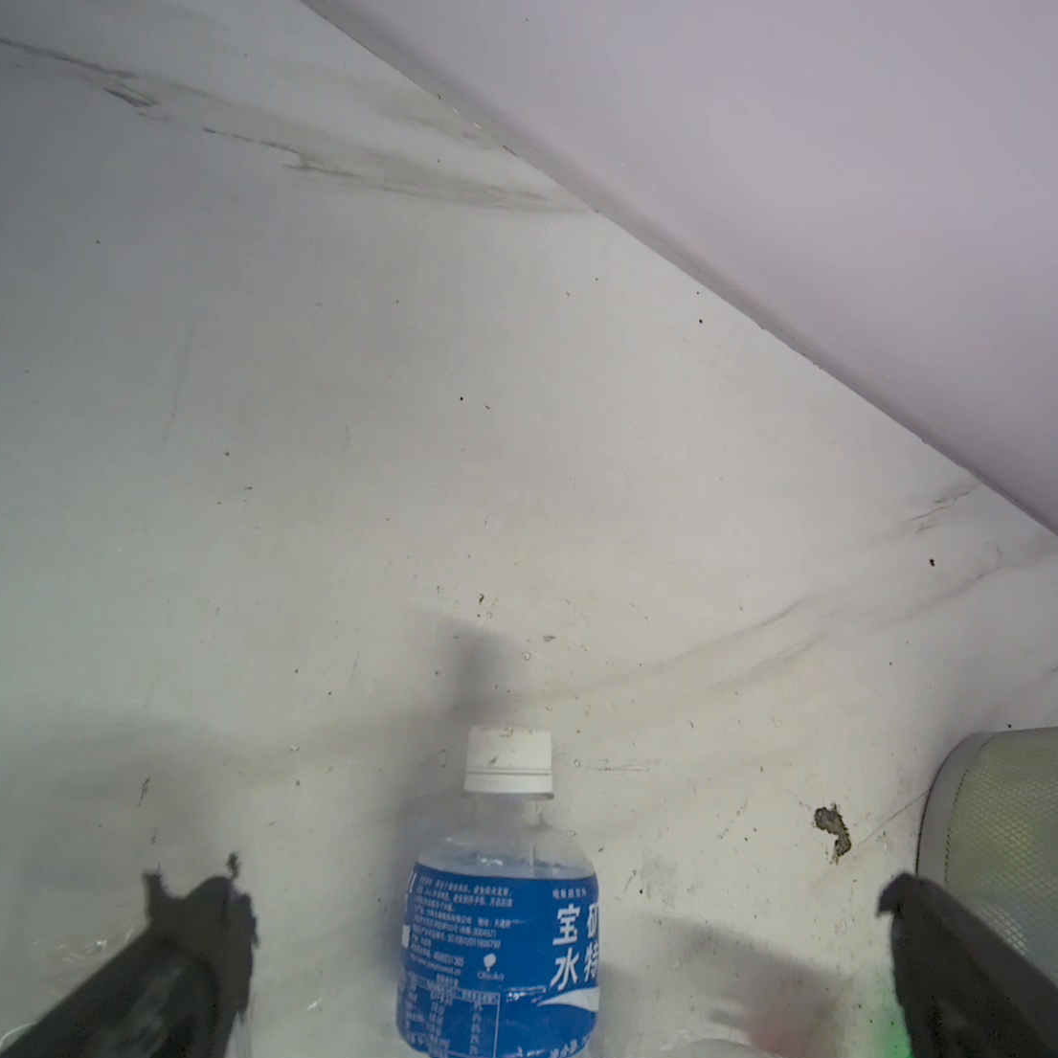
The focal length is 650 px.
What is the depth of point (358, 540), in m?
0.25
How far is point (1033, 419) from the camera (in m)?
0.49
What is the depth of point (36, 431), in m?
0.20
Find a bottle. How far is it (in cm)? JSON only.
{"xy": [498, 932], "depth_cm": 18.8}
